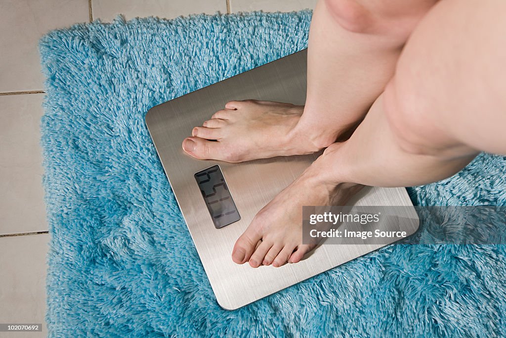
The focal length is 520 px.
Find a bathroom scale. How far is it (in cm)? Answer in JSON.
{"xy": [247, 185], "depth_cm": 75.5}
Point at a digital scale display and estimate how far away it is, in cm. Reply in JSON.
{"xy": [217, 196], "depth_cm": 75.0}
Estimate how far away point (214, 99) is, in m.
0.796
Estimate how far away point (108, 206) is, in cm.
78.1
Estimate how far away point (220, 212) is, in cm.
74.6
